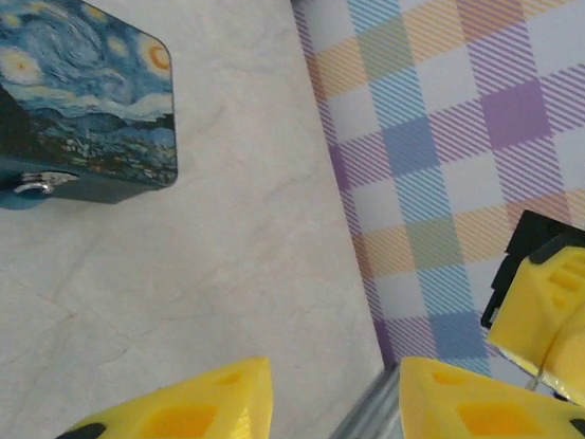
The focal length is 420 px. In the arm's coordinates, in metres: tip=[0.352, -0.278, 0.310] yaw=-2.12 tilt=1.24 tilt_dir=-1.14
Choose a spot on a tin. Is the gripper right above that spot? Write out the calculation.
Tin: at (85, 83)
Spot straight below the gripper: left of the image
Gap right in the image: about 0.006 m
Gap up in the image: about 0.202 m
Image right, in the arm's axes = (cos(yaw), sin(yaw)) = (cos(-2.12), sin(-2.12)) = (-0.522, -0.853)
Image up, in the arm's axes = (-sin(yaw), cos(yaw)) = (0.853, -0.522)
Move = gap right * image right + gap up * image up = 0.006 * (-0.522, -0.853) + 0.202 * (0.853, -0.522) = (0.169, -0.111) m
Target = tip + move = (0.352, -0.278) + (0.169, -0.111) = (0.521, -0.389) m
Distance to move = sqrt(0.169^2 + (-0.111)^2) = 0.202 m
Lined up (within 0.02 m)? 0.202 >= 0.02, so no
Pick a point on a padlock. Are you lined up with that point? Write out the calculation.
Padlock: at (30, 188)
Spot straight below the gripper: left of the image
Gap right in the image: about 0.011 m
Gap up in the image: about 0.135 m
Image right, in the arm's axes = (cos(yaw), sin(yaw)) = (cos(-2.12), sin(-2.12)) = (-0.522, -0.853)
Image up, in the arm's axes = (-sin(yaw), cos(yaw)) = (0.853, -0.522)
Move = gap right * image right + gap up * image up = 0.011 * (-0.522, -0.853) + 0.135 * (0.853, -0.522) = (0.109, -0.080) m
Target = tip + move = (0.352, -0.278) + (0.109, -0.080) = (0.461, -0.358) m
Distance to move = sqrt(0.109^2 + (-0.080)^2) = 0.135 m
Lined up (within 0.02 m)? 0.135 >= 0.02, so no
